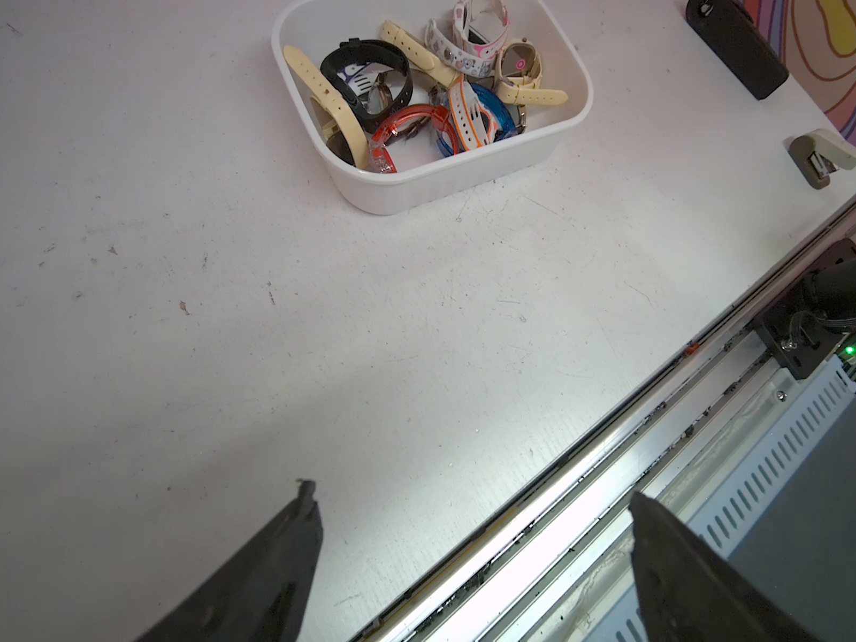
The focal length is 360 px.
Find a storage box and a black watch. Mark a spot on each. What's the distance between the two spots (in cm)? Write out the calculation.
Storage box: pixel (314, 25), depth ≈ 27.5 cm
Black watch: pixel (357, 52), depth ≈ 30.1 cm
Difference in the image plane ≈ 2.5 cm
Depth difference = 30.1 - 27.5 = 2.6 cm
Distance = √(difference in the image plane² + depth difference²) = √(2.5² + 2.6²) = 3.6 cm
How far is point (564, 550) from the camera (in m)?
0.27
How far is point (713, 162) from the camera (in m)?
0.42
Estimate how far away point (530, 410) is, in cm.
28.9
